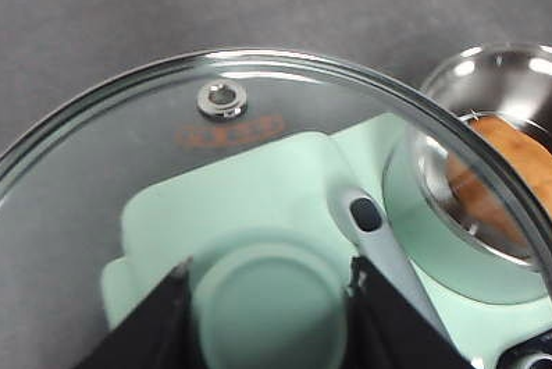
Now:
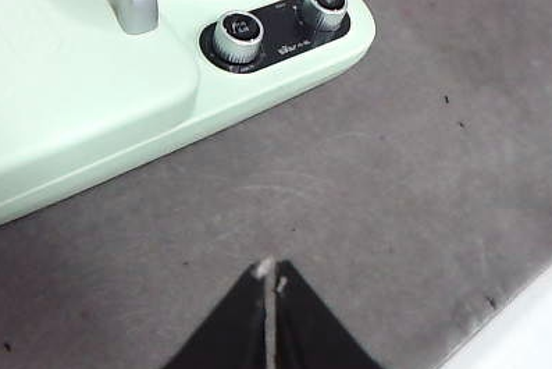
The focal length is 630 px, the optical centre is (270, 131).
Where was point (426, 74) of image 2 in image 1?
out of view
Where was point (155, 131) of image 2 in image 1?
out of view
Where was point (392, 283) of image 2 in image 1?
out of view
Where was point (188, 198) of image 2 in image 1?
out of view
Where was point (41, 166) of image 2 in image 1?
out of view
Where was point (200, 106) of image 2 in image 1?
out of view
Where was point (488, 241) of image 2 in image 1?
out of view
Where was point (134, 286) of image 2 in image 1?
out of view
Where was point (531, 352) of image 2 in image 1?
out of view
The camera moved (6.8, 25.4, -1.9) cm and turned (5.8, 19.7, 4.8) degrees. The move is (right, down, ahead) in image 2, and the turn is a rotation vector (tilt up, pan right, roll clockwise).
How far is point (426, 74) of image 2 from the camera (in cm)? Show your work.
In image 1: out of view, so can't triangulate
Depth by eye ≈ 57.5 cm
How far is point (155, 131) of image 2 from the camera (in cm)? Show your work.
In image 1: out of view, so can't triangulate
Depth by eye ≈ 37.6 cm
